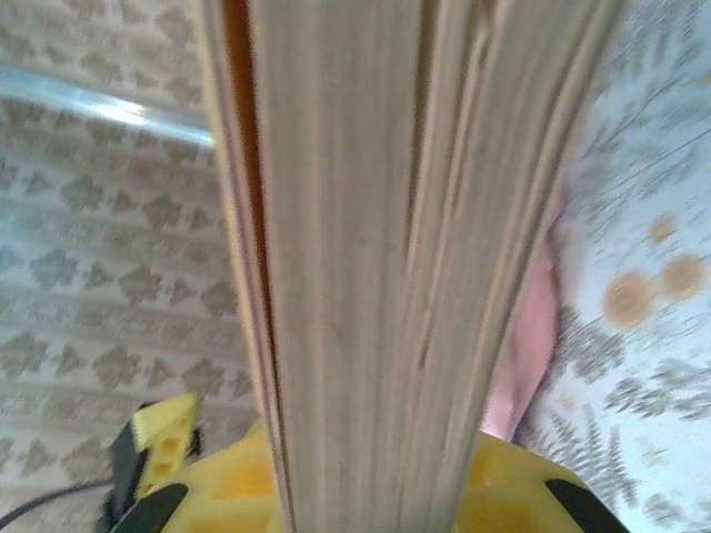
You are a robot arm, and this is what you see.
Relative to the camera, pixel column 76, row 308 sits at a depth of 70.0 centimeters.
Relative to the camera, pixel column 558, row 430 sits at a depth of 34.4 centimeters.
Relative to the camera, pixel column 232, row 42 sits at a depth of 4.2 centimeters.
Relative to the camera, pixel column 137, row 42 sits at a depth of 68.0 centimeters.
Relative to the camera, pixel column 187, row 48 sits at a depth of 68.4 centimeters.
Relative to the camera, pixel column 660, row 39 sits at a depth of 32.6 centimeters.
